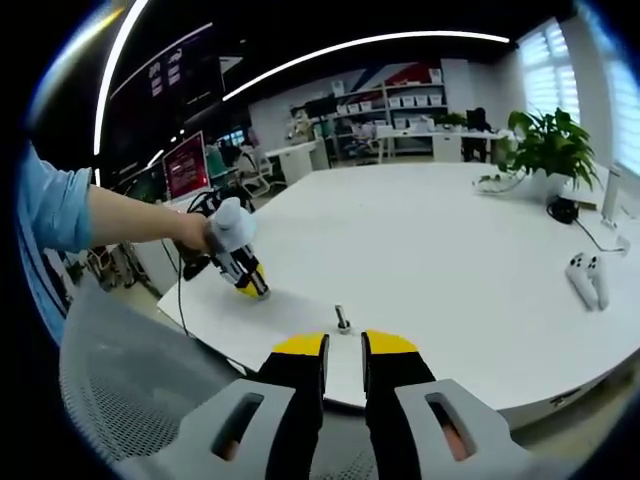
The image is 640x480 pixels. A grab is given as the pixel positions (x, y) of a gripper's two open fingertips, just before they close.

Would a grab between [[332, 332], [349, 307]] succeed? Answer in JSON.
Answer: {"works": true}

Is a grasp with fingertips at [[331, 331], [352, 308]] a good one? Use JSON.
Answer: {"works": true}

